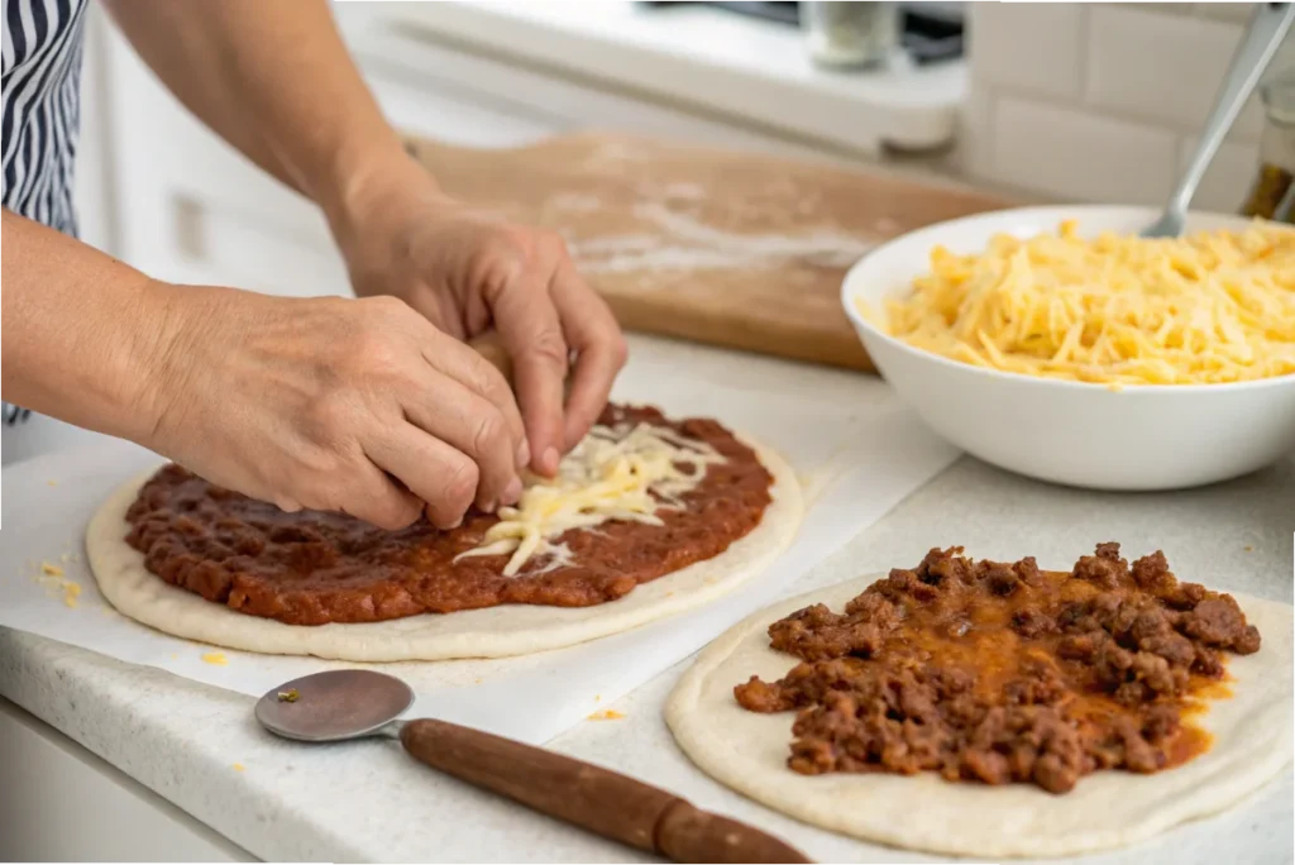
Need depth of the pizza dough round at (433, 626) from the camera. I need it in cm. Round it. 97 cm
If I'm looking through this camera, how far away is the wooden cutting board at (703, 233) in cm? Round it. 140 cm
What's the depth of pixel (458, 271) in this frame in cm? Round it. 112 cm
How far off is pixel (1219, 324) from whoever took this picture in cm? Round it. 104 cm
Range to pixel (1108, 319) in cm? Round it. 105 cm
depth of pixel (471, 640)
I need it in cm. Round it. 95 cm
